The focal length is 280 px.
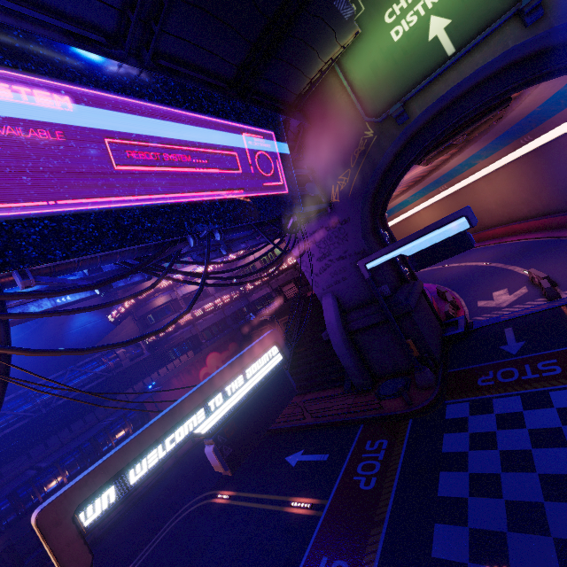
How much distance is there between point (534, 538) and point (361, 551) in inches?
183

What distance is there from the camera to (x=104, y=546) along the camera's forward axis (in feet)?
55.1

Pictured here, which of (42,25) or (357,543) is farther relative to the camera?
(357,543)

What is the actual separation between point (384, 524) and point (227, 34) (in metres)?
16.2

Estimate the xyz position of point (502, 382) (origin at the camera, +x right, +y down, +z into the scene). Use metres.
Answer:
(9.48, 4.27, 12.26)

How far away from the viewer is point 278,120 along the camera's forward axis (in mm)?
12578

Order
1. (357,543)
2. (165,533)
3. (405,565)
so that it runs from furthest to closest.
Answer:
1. (165,533)
2. (357,543)
3. (405,565)

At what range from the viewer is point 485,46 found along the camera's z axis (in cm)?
1135

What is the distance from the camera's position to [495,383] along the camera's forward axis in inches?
489

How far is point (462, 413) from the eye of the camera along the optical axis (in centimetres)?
1180

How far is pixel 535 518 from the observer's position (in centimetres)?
724

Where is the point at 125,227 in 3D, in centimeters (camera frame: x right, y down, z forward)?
(-368, -131, 660)

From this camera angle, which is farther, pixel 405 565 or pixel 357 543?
pixel 357 543

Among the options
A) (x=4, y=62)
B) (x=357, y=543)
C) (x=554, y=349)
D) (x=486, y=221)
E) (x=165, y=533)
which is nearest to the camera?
(x=4, y=62)

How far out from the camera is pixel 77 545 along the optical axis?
3.53 metres

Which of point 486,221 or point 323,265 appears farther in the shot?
point 486,221

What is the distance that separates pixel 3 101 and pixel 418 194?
4701 cm

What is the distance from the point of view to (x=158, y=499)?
61.3 ft

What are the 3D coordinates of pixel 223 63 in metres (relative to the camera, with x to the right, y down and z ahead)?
(-2.01, -7.40, 9.52)

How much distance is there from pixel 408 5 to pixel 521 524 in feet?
59.8

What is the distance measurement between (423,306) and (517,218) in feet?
79.0

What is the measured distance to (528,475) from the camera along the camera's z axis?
827cm

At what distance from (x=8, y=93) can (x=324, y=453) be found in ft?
54.0
